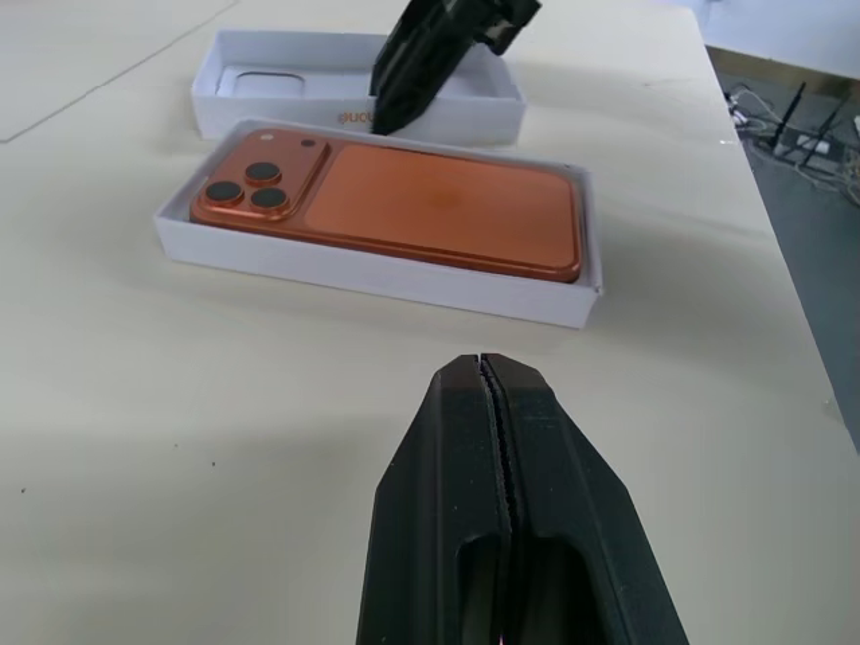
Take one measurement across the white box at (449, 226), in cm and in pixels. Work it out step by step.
Actual size: about 17.4 cm
Opposite edges: (186, 182), (598, 251)
Size in pixels = sqrt((598 - 186)^2 + (251 - 182)^2) = 418 px
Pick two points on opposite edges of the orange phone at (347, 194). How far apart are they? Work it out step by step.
Actual size: about 15.5 cm
Opposite edges: (210, 174), (580, 229)
Size in pixels = sqrt((580 - 210)^2 + (229 - 174)^2) = 374 px
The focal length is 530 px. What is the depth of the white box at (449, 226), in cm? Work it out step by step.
Depth = focal length * actual size / size in pixels = 530 * 17.4 / 418 = 22.1 cm
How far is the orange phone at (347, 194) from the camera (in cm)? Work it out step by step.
Depth = focal length * actual size / size in pixels = 530 * 15.5 / 374 = 22.0 cm
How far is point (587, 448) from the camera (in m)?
0.069
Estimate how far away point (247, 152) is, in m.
0.235
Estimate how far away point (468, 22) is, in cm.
24.9
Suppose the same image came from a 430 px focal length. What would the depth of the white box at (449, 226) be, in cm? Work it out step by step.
Depth = focal length * actual size / size in pixels = 430 * 17.4 / 418 = 17.9 cm
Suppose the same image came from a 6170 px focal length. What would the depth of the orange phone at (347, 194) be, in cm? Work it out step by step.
Depth = focal length * actual size / size in pixels = 6170 * 15.5 / 374 = 255.7 cm
